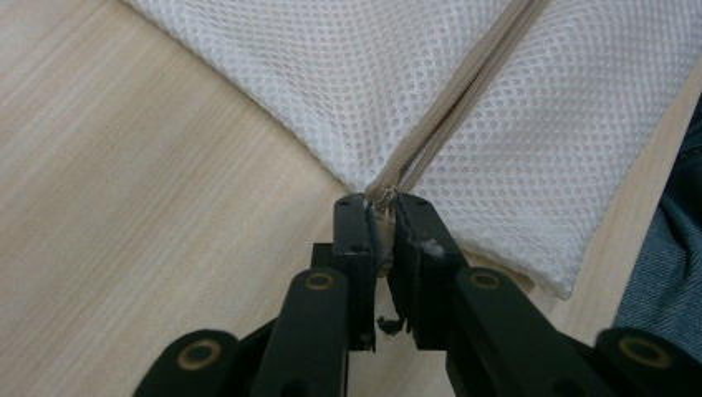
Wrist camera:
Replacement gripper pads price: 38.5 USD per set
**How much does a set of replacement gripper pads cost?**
38.5 USD

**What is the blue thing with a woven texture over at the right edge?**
Denim fabric, probably jeans

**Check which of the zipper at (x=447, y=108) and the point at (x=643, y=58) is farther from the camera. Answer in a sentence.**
I think the point at (x=643, y=58).

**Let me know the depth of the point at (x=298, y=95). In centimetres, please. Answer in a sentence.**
It's about 14.2 cm away.

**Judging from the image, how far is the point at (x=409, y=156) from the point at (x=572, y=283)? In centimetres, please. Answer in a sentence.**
It comes to 6.9 cm.

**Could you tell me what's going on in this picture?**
A black robotic gripper is closed at the end of a beige zipper on a white mesh fabric item, which lies on a light wood-grain table.

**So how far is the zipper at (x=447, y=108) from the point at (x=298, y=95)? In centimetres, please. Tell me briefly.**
Approximately 5.8 cm.

